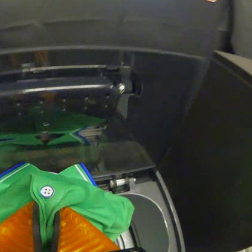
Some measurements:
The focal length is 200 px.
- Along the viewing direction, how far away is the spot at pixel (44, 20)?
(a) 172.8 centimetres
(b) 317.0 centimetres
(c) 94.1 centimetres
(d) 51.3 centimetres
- d
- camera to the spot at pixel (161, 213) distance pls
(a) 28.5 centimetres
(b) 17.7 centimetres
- a
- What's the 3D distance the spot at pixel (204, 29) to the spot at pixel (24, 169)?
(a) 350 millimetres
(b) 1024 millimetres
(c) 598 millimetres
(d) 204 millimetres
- b
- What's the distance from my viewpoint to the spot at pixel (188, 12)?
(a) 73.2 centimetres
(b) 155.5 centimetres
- a
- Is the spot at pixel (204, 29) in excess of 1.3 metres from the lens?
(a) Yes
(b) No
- b
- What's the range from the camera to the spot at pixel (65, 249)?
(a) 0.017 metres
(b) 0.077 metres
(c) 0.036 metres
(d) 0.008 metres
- b
